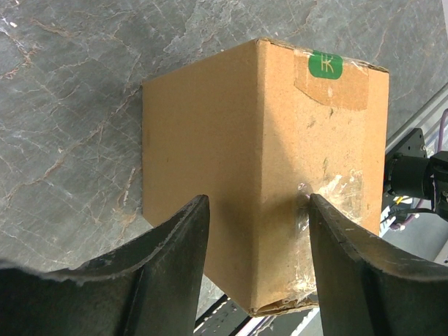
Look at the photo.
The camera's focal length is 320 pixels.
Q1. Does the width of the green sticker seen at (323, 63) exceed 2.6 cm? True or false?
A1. false

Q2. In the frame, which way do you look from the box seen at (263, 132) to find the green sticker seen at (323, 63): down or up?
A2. up

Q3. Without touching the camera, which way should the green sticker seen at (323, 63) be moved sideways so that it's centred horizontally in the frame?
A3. left

